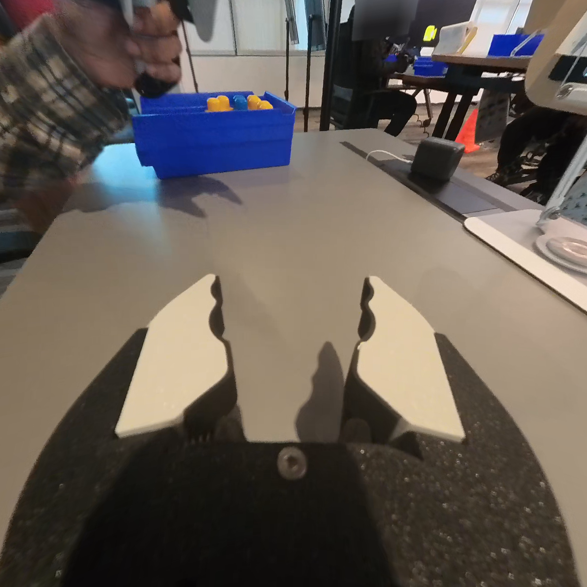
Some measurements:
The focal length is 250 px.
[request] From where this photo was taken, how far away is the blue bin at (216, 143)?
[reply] 454 mm.
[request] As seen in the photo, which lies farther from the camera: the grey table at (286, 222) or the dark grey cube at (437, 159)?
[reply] Looks like the dark grey cube.
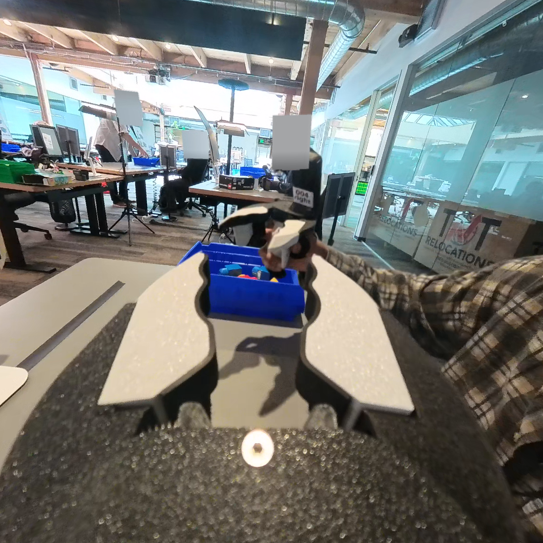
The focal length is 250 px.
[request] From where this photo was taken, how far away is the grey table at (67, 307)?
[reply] 518 mm.
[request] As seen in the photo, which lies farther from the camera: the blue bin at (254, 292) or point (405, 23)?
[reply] Looks like point (405, 23).
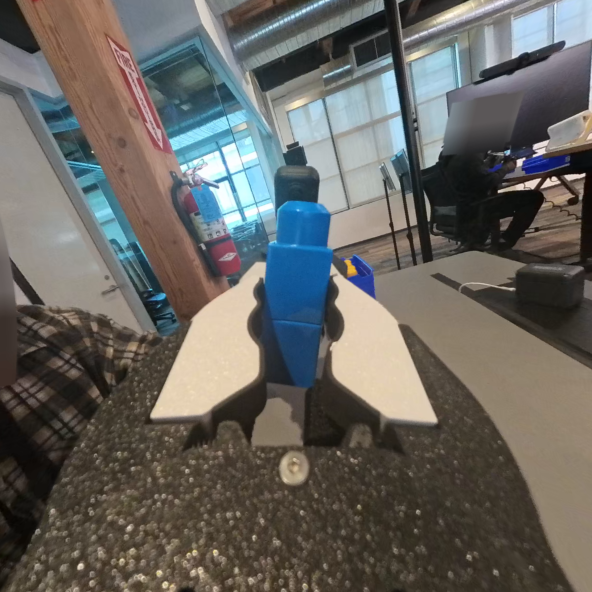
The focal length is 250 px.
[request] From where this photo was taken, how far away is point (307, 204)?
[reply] 115 mm.
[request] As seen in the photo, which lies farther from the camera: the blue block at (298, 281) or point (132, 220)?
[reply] Looks like point (132, 220).
